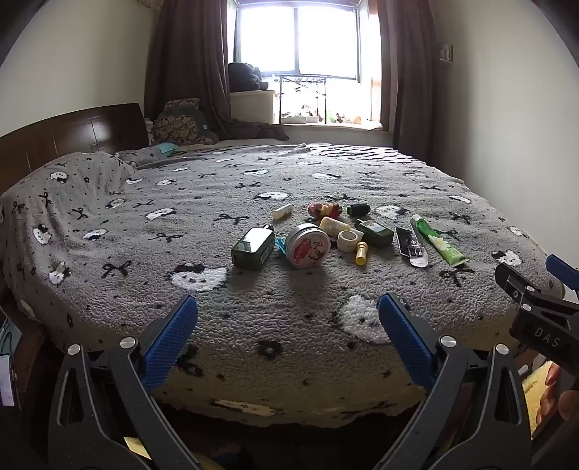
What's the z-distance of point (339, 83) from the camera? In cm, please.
208.0 centimetres
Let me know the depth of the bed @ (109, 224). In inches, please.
19.0 inches
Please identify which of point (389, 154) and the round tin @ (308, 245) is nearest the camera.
the round tin @ (308, 245)
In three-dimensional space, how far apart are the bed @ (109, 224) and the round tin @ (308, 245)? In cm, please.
56.9 centimetres
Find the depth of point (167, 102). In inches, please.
57.3 inches
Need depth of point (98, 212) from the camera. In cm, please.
56.3 centimetres
